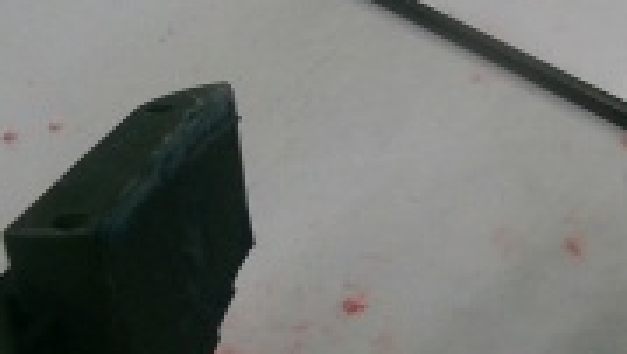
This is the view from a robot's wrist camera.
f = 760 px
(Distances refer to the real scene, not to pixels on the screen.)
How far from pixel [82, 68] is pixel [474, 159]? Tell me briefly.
Somewhere around 11.7 centimetres.

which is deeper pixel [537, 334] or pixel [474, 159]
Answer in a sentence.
That would be pixel [474, 159].

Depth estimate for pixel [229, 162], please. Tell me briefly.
Maybe 11.2 centimetres.

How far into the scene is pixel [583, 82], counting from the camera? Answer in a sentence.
Pixel [583, 82] sits about 16.7 centimetres away.

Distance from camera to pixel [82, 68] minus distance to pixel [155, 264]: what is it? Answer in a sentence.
Pixel [82, 68] is farther by 13.6 centimetres.

